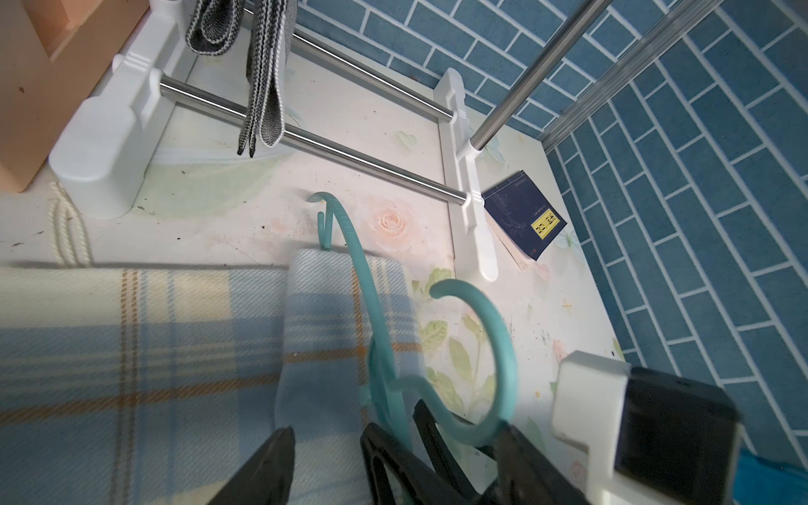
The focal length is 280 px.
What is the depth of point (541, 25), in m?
0.483
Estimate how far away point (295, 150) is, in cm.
32.7
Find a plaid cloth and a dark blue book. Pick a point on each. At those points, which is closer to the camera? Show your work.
Plaid cloth: at (155, 372), depth ≈ 18.5 cm
Dark blue book: at (520, 209), depth ≈ 49.3 cm
Compare the depths: 18.5 < 49.3
Closer to the camera: plaid cloth
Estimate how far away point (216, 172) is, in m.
0.273
